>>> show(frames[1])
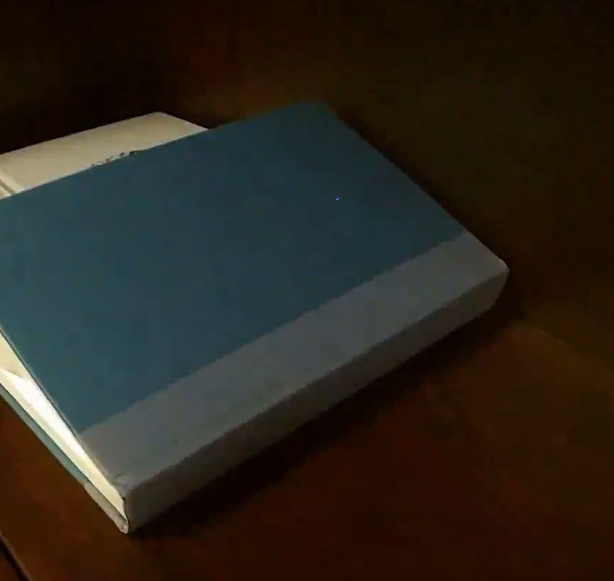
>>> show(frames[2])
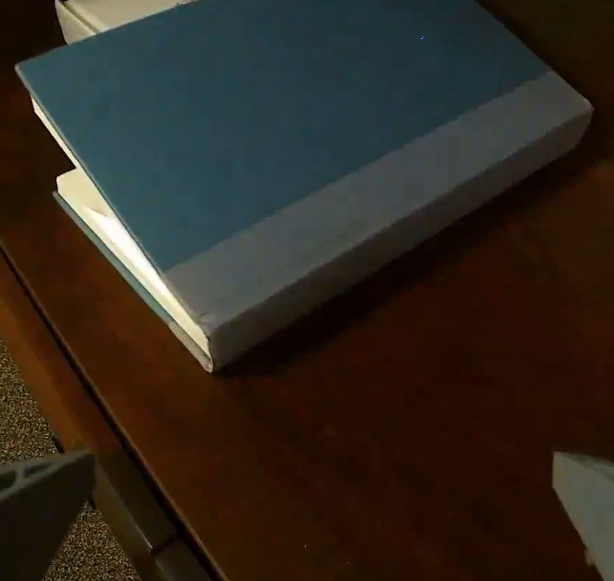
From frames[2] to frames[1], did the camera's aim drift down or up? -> up
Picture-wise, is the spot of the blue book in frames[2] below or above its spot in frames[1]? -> above
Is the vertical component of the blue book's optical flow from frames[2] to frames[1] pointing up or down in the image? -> down
